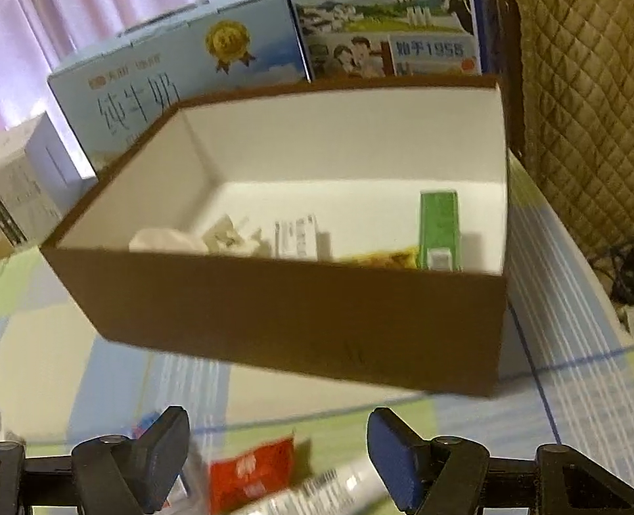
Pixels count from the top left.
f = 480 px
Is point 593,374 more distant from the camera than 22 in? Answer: no
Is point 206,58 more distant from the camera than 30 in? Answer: no
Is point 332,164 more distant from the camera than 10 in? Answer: yes
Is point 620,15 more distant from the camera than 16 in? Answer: yes
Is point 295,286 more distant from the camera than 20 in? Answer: no
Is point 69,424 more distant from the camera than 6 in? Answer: yes
